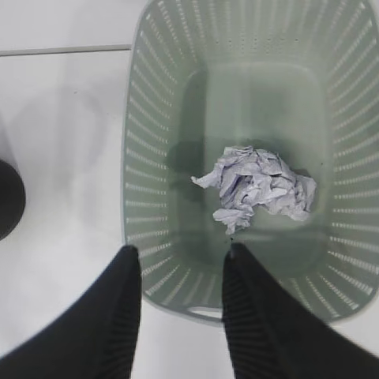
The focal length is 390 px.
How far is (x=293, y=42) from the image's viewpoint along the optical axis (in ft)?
0.984

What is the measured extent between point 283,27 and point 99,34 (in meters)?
0.164

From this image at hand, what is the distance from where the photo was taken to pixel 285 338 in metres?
0.072

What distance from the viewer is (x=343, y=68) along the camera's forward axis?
27.9cm

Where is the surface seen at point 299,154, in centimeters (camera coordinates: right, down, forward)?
(8.8, -2.8, 31.2)

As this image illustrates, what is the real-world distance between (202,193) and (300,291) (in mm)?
105

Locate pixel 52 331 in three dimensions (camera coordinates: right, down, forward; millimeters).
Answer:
(-26, 26, 74)

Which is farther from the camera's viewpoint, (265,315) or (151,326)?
(151,326)

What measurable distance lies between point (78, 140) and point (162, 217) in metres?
0.107

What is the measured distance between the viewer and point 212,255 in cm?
31.4

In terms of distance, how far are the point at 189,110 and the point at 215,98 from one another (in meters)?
0.024

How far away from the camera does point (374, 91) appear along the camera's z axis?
9.37 inches

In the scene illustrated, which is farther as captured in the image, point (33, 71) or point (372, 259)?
point (33, 71)

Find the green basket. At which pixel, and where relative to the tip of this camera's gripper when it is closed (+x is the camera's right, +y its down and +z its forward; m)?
(166, 158), offset (-0.016, -0.047, 0.197)

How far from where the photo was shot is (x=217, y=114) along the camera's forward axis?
32.5cm

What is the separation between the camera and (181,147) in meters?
0.324

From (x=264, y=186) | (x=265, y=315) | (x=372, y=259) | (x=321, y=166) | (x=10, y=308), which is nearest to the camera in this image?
(x=265, y=315)

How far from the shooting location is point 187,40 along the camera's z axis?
29.7 centimetres
